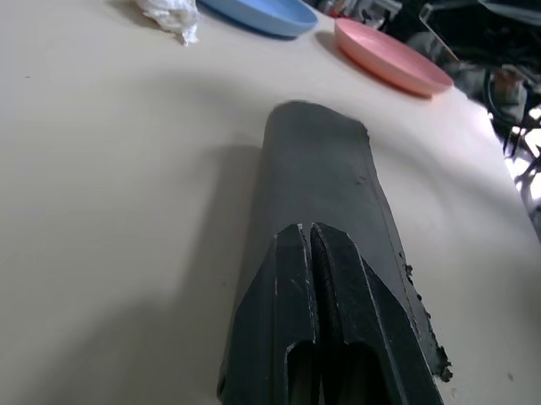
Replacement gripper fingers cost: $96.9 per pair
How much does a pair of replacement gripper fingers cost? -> A pair of replacement gripper fingers costs $96.9.
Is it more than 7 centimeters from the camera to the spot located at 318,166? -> yes
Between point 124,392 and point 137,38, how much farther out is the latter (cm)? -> 16.6
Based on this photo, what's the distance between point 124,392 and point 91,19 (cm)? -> 25.5
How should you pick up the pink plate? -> Grip it by the rim and keep it level.
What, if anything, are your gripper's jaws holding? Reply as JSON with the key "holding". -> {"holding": null}
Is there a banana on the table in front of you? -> No, there is no banana on the table.
